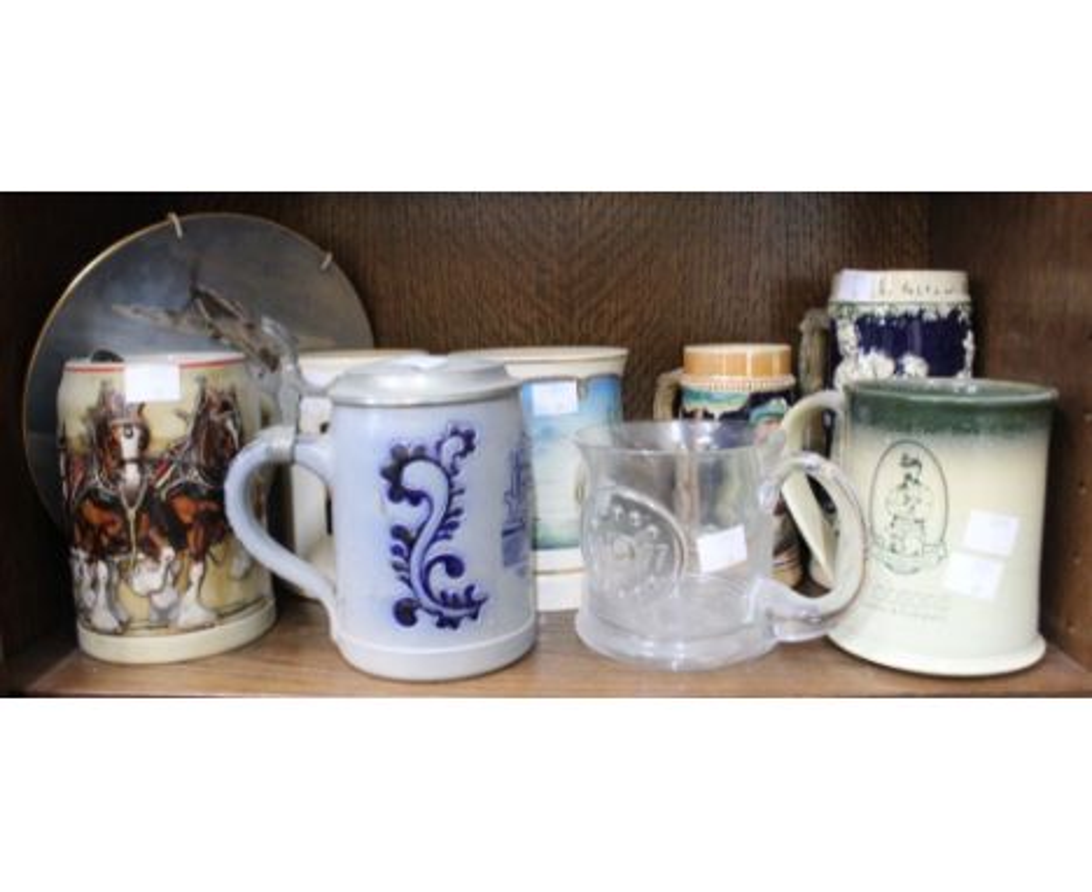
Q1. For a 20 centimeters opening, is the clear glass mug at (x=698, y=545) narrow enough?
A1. yes

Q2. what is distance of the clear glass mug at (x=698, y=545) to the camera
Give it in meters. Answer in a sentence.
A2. From where the picture was taken, the clear glass mug at (x=698, y=545) is about 0.669 meters away.

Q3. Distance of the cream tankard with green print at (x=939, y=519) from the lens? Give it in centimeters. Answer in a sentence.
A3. Seen from the camera, the cream tankard with green print at (x=939, y=519) lies at a depth of 63.2 centimeters.

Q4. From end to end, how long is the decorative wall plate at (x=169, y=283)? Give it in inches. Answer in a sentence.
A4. Measured end to end, the decorative wall plate at (x=169, y=283) is approximately 6.8 inches.

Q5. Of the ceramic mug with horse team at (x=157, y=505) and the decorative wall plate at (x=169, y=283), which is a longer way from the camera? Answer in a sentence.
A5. Of the ceramic mug with horse team at (x=157, y=505) and the decorative wall plate at (x=169, y=283), the one sitting further away is the decorative wall plate.

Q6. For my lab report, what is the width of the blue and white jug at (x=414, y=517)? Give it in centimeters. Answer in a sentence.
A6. To fit around the blue and white jug at (x=414, y=517), the fingers should spread 12.8 centimeters.

